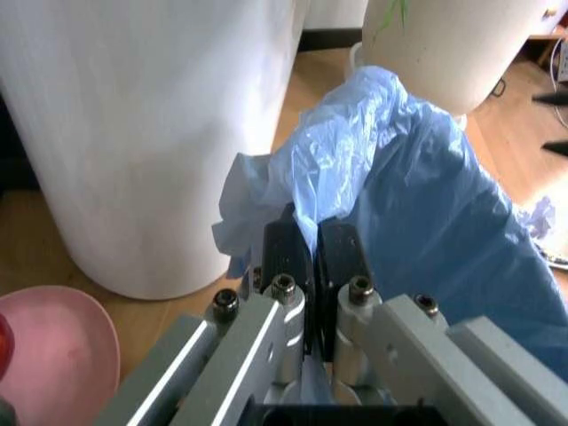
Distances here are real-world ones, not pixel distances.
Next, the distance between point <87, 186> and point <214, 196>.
13.9 cm.
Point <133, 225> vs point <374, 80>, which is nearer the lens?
Point <374, 80>.
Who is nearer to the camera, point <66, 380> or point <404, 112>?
Point <404, 112>.
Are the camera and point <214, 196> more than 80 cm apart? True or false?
False.
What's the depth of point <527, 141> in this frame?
120.8 cm.
